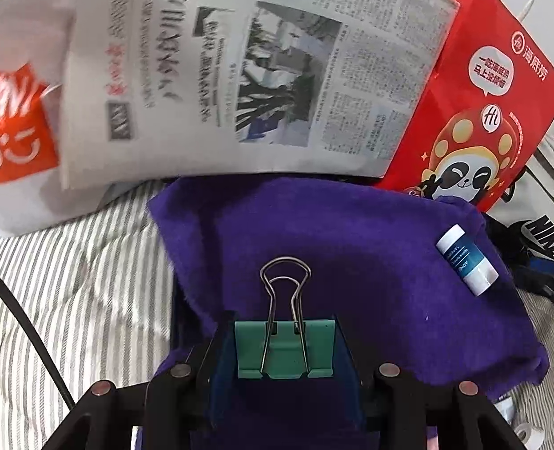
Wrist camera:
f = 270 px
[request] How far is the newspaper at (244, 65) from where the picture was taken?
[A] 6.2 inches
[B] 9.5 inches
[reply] [A]
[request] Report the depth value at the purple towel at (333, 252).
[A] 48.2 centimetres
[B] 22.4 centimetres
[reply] [B]
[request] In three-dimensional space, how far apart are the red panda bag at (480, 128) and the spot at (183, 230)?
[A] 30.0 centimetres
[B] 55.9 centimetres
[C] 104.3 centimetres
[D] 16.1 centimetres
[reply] [A]
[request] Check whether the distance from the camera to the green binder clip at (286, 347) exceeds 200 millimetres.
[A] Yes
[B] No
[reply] [B]
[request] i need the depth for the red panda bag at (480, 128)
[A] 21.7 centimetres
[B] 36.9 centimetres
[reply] [A]
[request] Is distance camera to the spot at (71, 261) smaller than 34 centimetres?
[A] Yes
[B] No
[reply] [A]
